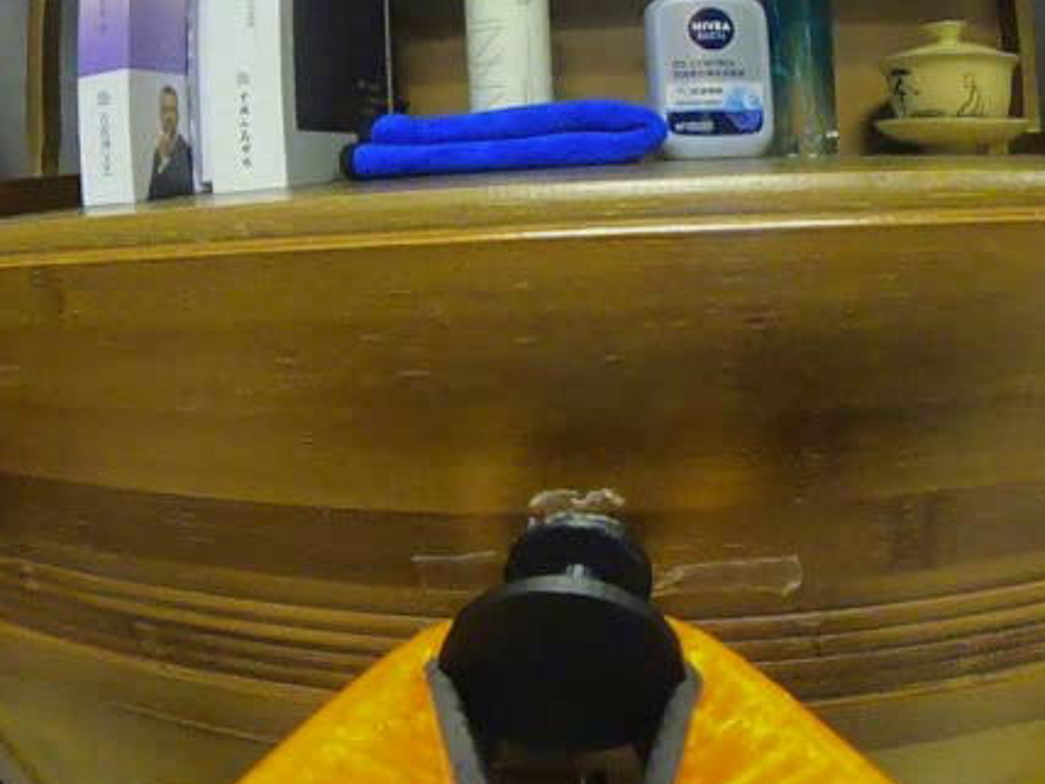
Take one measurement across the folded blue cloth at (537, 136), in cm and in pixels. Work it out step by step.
True size: about 13.5 cm
Opposite edges: (349, 150), (665, 128)
Size in the image = sqrt((665 - 349)^2 + (150 - 128)^2) = 317 px
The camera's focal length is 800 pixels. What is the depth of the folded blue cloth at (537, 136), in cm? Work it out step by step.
Depth = focal length * true size / size in the image = 800 * 13.5 / 317 = 34.1 cm
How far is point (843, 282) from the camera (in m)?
0.143
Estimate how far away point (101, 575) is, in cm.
16.9
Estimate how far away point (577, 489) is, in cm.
15.4
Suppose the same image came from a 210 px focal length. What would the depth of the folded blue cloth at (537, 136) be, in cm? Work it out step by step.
Depth = focal length * true size / size in the image = 210 * 13.5 / 317 = 8.9 cm
